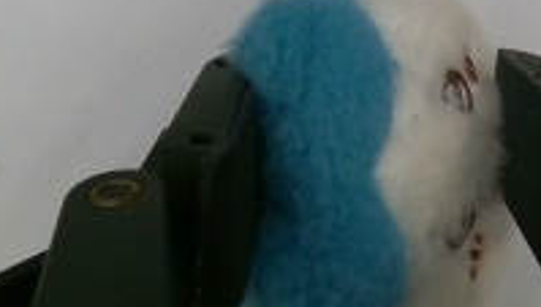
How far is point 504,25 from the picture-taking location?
15.7cm

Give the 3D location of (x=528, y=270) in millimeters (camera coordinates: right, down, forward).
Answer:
(66, 30, 147)

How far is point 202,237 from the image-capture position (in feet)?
0.215

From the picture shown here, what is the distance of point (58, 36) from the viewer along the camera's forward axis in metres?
0.164

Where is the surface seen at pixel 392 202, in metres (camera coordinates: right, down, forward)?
(0.015, 0.006, 0.071)

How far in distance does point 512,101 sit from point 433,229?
2.2 centimetres

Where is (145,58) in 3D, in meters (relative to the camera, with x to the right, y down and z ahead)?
(-0.033, -0.026, 0.161)

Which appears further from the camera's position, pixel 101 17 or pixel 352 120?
pixel 101 17

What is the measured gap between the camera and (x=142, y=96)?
16.0 cm

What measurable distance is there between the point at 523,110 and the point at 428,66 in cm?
1.5

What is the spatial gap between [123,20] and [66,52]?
0.056 ft

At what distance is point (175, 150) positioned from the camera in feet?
0.212

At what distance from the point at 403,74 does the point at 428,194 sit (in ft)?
0.051

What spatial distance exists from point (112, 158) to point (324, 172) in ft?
0.322

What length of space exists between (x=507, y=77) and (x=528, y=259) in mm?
83

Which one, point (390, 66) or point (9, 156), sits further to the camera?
point (9, 156)

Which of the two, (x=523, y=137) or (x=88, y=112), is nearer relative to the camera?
(x=523, y=137)

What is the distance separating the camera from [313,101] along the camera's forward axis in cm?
7.2

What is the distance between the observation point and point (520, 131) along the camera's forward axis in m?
0.078

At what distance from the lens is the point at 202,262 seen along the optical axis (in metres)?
0.067

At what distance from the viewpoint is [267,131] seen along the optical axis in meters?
0.075
